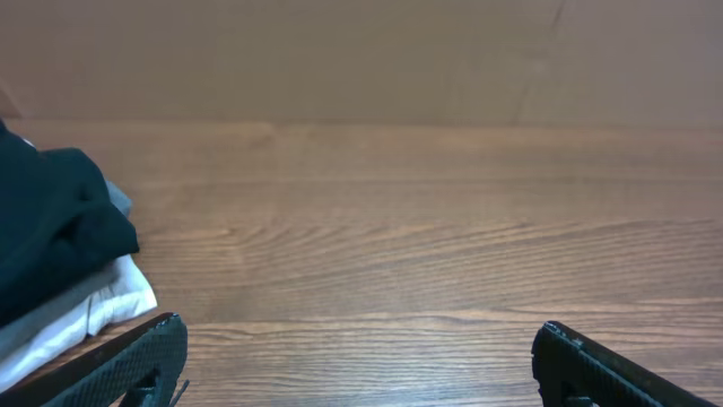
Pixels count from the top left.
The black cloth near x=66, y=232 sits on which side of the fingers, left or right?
Left
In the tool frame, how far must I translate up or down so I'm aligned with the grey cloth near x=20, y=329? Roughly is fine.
Down by 123 millimetres
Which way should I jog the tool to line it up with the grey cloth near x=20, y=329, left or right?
Left
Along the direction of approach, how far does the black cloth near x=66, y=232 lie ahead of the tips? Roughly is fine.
149 millimetres
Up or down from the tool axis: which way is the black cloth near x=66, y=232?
Down
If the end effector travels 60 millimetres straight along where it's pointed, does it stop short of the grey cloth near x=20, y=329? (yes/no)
Yes
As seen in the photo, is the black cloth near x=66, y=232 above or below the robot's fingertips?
Above
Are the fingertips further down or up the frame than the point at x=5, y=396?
Up
